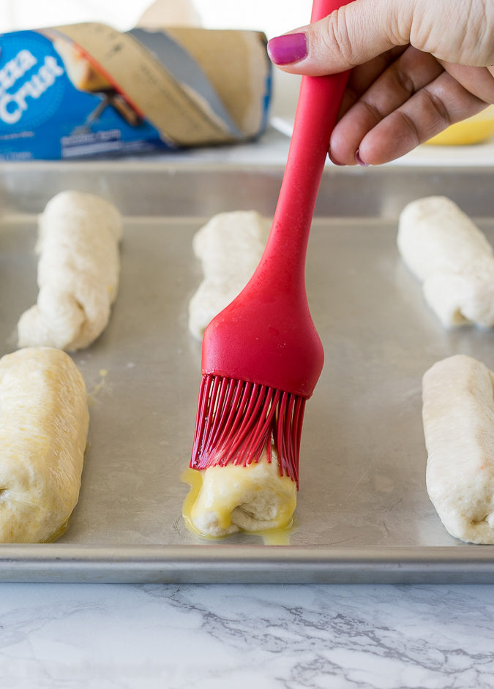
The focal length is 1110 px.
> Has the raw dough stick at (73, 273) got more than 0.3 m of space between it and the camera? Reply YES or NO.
YES.
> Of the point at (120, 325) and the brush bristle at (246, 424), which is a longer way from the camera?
The point at (120, 325).
